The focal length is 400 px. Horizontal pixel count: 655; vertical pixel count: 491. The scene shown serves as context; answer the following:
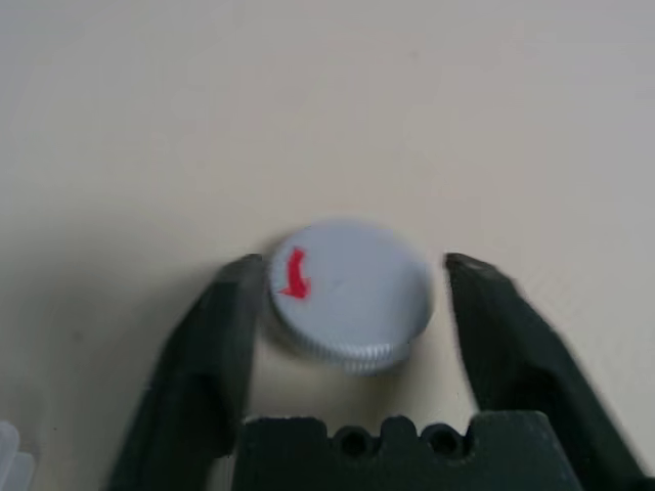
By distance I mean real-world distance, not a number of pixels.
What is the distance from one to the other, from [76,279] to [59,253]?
0.01 m

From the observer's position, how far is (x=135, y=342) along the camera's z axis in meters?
0.13

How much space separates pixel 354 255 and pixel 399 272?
0.047 feet

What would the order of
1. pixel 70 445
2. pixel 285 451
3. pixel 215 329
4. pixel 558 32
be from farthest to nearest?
pixel 558 32, pixel 70 445, pixel 215 329, pixel 285 451

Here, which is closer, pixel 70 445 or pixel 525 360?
pixel 525 360

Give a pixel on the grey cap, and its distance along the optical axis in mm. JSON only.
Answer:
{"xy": [345, 293], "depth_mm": 115}

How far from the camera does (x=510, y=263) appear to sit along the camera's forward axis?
149 mm

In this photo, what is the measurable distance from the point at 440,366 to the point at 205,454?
0.265 feet

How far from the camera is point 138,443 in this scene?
64 millimetres

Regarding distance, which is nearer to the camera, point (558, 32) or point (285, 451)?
point (285, 451)

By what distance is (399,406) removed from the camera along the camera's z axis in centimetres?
12.4

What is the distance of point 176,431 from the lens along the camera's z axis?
0.07 meters

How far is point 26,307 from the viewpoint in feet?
0.45

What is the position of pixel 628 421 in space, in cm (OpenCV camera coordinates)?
(9.4, 5.4, 12.2)

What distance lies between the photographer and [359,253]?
123 mm

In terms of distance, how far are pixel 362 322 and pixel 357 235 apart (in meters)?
0.03

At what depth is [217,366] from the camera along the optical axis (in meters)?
0.07

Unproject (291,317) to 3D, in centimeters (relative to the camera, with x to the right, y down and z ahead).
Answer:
(-0.8, 2.0, 11.0)
